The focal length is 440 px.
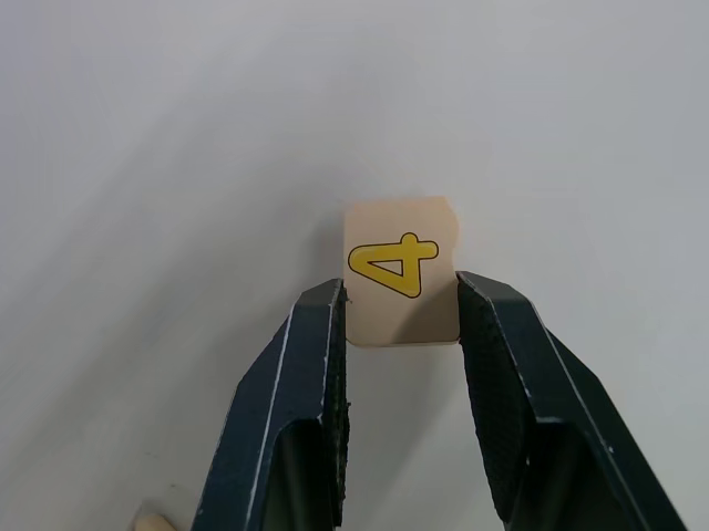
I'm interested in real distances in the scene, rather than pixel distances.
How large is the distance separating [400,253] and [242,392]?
0.05 meters

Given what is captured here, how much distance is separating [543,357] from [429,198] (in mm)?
52

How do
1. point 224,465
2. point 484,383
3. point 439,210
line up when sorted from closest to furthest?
point 224,465 < point 484,383 < point 439,210

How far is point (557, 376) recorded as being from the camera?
0.06m

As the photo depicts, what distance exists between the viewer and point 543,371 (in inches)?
2.48

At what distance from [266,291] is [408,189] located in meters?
0.05

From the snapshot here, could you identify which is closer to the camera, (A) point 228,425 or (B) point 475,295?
(A) point 228,425

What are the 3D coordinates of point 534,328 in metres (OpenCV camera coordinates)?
(0.028, 0.010, 0.069)

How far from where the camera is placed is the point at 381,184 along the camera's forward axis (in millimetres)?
138

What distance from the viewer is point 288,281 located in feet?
0.44

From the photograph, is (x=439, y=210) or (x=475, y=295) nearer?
(x=475, y=295)

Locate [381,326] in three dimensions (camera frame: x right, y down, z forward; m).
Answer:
(0.005, 0.013, 0.096)

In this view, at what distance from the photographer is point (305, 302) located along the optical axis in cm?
8.1

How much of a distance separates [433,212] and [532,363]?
49 millimetres

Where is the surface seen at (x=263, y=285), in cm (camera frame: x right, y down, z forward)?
(-3.0, 0.6, 13.6)

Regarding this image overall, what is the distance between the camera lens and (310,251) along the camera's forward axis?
0.445 feet

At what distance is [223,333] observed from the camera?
0.440ft

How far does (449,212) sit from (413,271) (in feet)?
0.06

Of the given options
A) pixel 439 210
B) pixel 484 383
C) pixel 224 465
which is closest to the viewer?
pixel 224 465

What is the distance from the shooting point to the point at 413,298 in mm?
97

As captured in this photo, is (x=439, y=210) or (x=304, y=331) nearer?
(x=304, y=331)

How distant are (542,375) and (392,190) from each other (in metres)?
0.09

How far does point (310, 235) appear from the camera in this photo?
13.8cm
